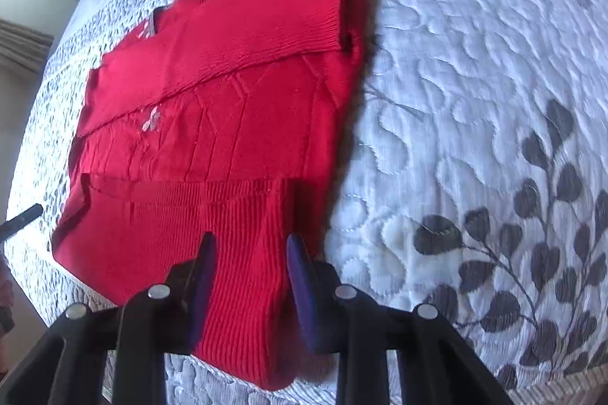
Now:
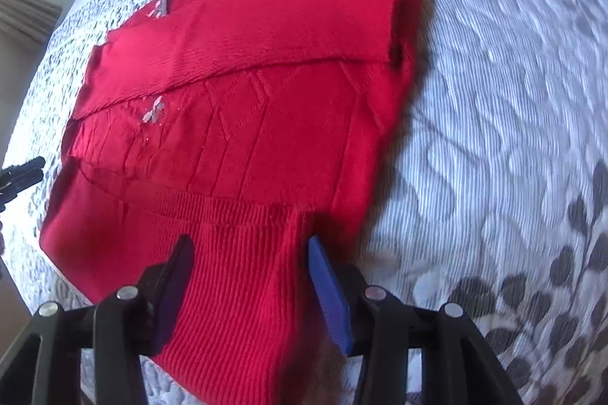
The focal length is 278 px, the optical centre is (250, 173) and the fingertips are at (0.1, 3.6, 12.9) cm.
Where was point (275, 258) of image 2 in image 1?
[262, 221]
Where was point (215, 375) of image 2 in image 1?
[217, 334]
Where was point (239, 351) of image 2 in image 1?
[237, 307]
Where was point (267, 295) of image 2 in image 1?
[257, 252]
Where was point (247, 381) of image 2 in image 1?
[245, 332]
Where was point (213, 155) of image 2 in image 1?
[205, 148]
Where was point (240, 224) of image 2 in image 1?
[230, 199]
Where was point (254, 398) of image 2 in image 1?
[253, 346]
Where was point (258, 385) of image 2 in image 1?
[256, 333]
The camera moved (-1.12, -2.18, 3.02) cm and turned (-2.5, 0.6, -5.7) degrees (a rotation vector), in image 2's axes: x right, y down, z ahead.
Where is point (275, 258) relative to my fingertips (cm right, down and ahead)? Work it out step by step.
In image 1: (262, 221)
Lens distortion: small
Corrected for the turn = (262, 221) rotated by (2.5, -0.6, 5.7) degrees = (255, 209)
Parallax in y = 209 - 258 = -49 px
Pixels from centre = 209 - 173 = 36 px
Depth = (focal length * move down - pixels from centre * move ahead) / parallax = (278 * (-2.18) - 36 * 3.02) / (-49) = (-606.04 - 108.72) / (-49) = -714.76 / (-49) = 14.6 cm
Right of the camera: about 1.4 cm
Down from the camera: about 4.6 cm
Offset = (right, down, depth) - fingertips = (1.4, 4.6, 14.6) - (0.1, 3.6, 12.9) = (1.3, 1.0, 1.7) cm
Between the fingers? maybe
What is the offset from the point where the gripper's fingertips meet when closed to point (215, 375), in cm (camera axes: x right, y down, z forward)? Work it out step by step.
In image 1: (217, 334)
Lens distortion: too large to triangulate
Depth by eye: about 12.5 cm
Right of the camera: about -2.0 cm
Down from the camera: about 11.4 cm
Offset = (right, down, depth) - fingertips = (-2.0, 11.4, 12.5) - (0.1, 3.6, 12.9) = (-2.1, 7.8, -0.4) cm
Between the fingers? no
